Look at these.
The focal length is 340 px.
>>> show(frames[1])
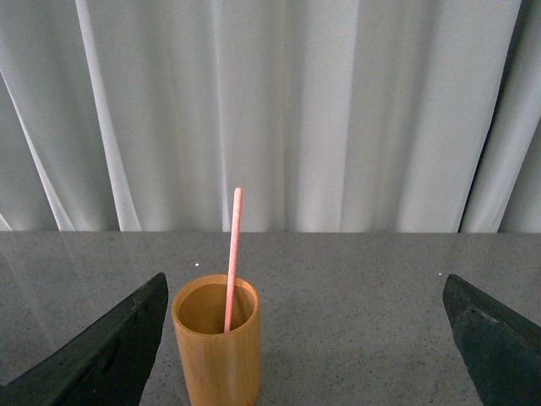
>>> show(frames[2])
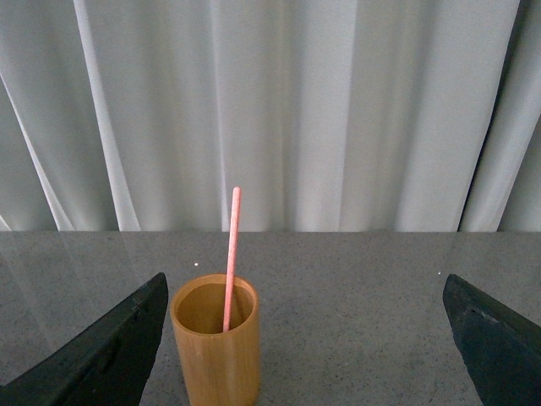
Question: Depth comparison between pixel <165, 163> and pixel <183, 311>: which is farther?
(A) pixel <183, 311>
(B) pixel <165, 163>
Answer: (B) pixel <165, 163>

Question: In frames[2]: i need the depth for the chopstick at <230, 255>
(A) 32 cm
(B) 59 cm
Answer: (A) 32 cm

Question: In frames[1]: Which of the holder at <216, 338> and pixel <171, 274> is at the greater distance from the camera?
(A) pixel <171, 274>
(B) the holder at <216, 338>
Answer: (A) pixel <171, 274>

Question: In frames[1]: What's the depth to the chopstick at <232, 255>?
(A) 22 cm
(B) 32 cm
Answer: (B) 32 cm

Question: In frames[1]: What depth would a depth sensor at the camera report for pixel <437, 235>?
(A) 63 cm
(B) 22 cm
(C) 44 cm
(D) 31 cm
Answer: (A) 63 cm

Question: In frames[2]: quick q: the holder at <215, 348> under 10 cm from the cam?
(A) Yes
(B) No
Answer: (B) No

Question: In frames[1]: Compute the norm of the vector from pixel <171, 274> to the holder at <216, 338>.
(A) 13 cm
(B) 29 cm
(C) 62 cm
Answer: (B) 29 cm

